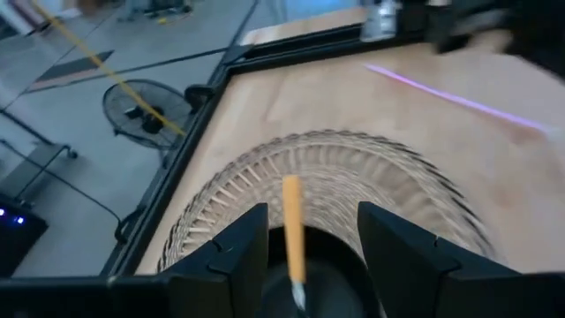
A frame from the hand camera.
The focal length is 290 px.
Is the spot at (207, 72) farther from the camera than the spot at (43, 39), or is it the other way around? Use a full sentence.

Of the spot at (207, 72) and the spot at (43, 39), the more remote from the camera is the spot at (43, 39).

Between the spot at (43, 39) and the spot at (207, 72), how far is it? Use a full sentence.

The spot at (43, 39) lies at a distance from the spot at (207, 72) of about 15.0 ft.

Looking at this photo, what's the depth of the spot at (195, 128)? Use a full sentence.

From where the picture was taken, the spot at (195, 128) is about 1.7 ft away.

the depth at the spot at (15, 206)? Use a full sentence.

The estimated depth of the spot at (15, 206) from the camera is 6.5 ft.

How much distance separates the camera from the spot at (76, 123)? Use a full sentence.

The spot at (76, 123) lies at roughly 9.7 ft from the camera.

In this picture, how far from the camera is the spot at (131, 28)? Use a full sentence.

The spot at (131, 28) appears at a camera distance of 13.9 ft.

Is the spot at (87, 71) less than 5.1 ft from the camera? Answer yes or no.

no

